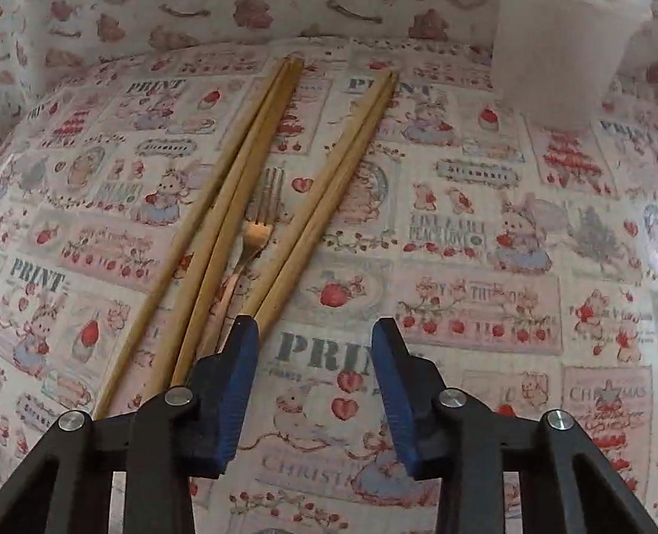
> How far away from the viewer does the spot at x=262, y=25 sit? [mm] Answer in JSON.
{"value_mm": 230}
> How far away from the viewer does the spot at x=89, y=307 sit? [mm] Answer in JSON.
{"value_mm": 148}
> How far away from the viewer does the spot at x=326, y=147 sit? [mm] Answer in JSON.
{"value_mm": 184}
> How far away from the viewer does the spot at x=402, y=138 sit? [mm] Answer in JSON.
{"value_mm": 183}
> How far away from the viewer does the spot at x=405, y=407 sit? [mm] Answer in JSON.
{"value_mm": 76}
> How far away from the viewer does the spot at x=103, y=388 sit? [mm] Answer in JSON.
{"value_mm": 129}
